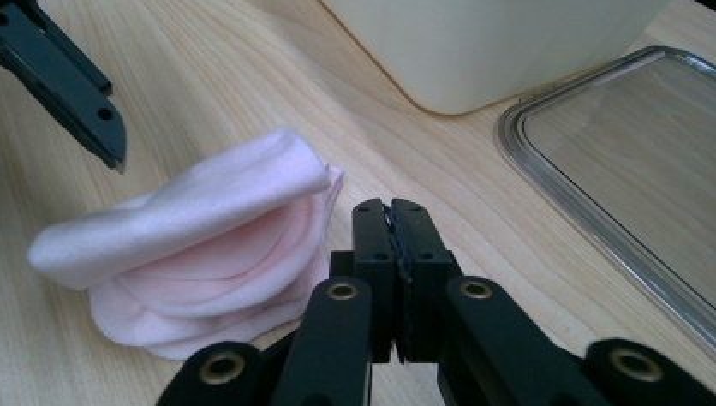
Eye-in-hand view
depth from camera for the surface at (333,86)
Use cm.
about 21.2 centimeters
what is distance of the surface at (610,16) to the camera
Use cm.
about 19.9 centimeters
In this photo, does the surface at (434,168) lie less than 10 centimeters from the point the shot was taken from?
no
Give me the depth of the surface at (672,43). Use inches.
about 11.5 inches
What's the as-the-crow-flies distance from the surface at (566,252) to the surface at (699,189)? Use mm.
about 101 millimeters
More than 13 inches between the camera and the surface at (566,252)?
no
